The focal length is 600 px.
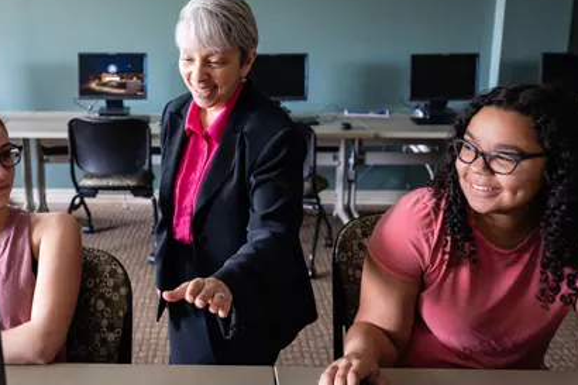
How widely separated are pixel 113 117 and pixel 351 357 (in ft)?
9.02

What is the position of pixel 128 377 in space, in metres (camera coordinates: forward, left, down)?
(1.10, 0.29, 0.34)

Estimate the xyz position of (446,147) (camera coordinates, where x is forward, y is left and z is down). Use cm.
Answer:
(137, -34, -10)

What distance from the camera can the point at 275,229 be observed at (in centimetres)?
133

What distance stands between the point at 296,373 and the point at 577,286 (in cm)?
58

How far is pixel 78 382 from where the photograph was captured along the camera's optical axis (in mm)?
1079

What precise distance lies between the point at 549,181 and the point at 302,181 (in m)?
0.50

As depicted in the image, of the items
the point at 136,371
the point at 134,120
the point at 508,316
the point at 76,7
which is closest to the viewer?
the point at 136,371

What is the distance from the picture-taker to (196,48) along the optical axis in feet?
4.33

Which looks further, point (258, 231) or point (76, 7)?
point (76, 7)

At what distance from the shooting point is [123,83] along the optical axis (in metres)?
4.14

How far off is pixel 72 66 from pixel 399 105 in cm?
248

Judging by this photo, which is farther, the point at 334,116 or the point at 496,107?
the point at 334,116

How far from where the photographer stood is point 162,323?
113 inches

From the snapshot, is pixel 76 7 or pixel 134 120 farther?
pixel 76 7

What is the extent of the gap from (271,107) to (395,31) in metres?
3.34

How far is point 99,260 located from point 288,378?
0.51 meters

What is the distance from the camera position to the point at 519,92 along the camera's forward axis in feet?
4.03

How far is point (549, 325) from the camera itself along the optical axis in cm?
134

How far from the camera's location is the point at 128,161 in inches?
139

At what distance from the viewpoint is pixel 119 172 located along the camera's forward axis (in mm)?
3568

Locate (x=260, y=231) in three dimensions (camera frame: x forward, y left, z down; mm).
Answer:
(1340, 66, 86)

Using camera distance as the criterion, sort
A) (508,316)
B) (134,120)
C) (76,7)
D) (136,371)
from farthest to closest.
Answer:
(76,7) → (134,120) → (508,316) → (136,371)
